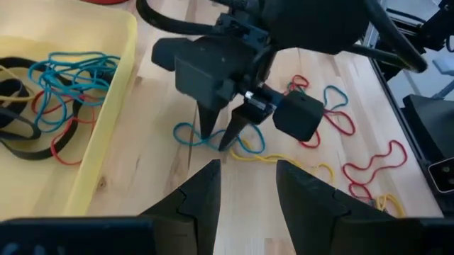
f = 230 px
end-effector offset to the shallow translucent yellow plastic bin at (47, 188) - Left by 18.0 cm, then down by 6.9 cm, then forward by 8.4 cm.
